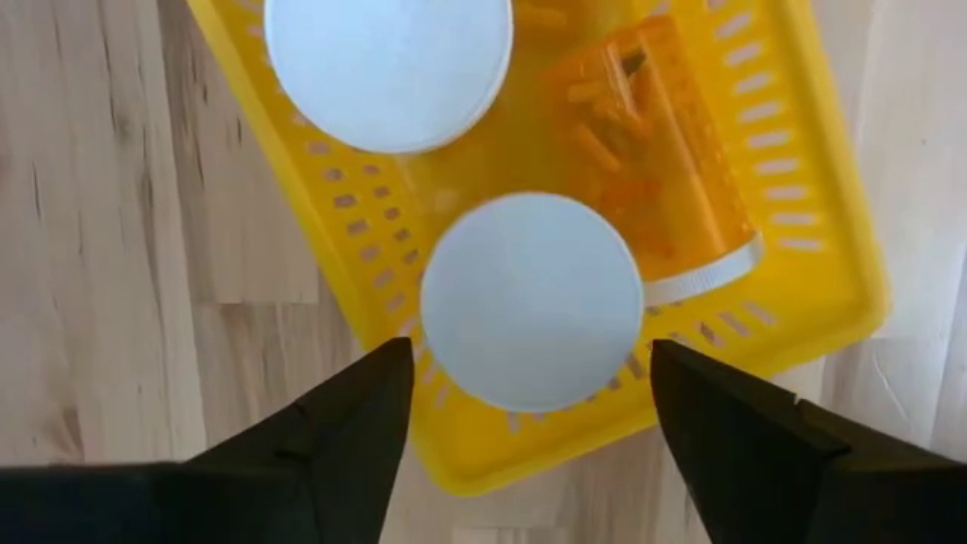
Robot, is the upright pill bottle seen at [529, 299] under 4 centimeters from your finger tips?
Yes
